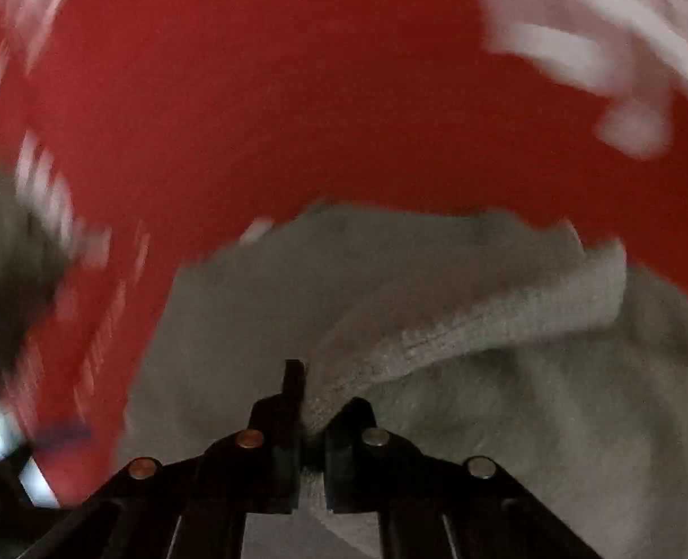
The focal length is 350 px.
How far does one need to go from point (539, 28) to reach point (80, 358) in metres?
0.650

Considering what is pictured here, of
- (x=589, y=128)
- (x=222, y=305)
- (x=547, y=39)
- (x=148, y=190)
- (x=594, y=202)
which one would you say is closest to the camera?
(x=547, y=39)

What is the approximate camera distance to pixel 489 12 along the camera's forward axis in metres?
0.114

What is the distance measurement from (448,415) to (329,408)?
0.258ft

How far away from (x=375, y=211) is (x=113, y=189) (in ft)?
1.099

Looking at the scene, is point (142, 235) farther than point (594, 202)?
Yes

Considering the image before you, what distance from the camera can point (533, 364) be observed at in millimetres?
139

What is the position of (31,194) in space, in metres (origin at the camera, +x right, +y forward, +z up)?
(-0.624, 0.474, 0.179)

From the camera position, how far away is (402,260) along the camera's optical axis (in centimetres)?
22.4

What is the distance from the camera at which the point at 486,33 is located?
123 millimetres

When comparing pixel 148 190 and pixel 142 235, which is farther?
pixel 142 235

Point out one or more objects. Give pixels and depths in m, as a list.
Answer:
- grey garment (514, 406): 0.134 m

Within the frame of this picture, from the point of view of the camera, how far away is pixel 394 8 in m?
0.129

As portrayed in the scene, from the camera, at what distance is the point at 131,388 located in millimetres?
272

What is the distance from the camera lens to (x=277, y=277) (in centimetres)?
26.2

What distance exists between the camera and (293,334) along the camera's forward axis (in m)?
0.231

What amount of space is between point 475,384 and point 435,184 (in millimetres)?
128

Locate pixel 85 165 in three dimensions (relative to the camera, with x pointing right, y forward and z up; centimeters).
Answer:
(-33.0, 34.1, 15.1)
